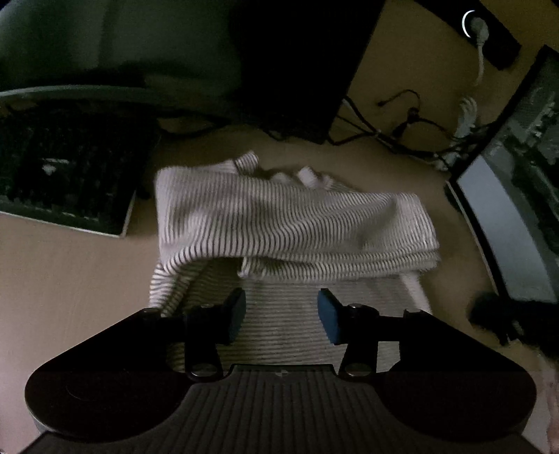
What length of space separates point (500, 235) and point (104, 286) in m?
0.535

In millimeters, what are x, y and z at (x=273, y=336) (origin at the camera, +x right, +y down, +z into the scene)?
(-3, 79, 192)

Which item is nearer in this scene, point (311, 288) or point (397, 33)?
point (311, 288)

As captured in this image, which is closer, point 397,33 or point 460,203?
point 397,33

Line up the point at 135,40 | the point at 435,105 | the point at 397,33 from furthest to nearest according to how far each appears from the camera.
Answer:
the point at 435,105 > the point at 397,33 > the point at 135,40

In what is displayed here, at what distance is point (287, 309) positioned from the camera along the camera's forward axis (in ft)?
0.691

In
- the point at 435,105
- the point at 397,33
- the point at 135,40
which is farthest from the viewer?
the point at 435,105

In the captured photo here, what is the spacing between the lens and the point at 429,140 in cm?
45.2

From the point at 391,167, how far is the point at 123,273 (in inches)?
16.71

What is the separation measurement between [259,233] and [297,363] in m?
0.104

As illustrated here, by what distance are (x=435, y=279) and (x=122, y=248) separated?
0.354m

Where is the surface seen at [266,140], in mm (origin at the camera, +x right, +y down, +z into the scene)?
(-14, -127, 342)

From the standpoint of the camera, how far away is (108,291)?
17.5cm

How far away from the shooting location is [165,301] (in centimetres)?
16.4

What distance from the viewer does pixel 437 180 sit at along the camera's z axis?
18.77 inches

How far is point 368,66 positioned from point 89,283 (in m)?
0.477

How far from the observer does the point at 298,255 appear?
205 mm

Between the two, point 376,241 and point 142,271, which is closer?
point 142,271

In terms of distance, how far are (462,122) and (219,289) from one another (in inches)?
21.06

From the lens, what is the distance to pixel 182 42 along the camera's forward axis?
0.171 m

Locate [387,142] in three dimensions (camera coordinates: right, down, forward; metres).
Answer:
(0.213, -0.175, 0.453)

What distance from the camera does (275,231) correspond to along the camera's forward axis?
0.627 ft

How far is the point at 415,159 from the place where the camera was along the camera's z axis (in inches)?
19.03
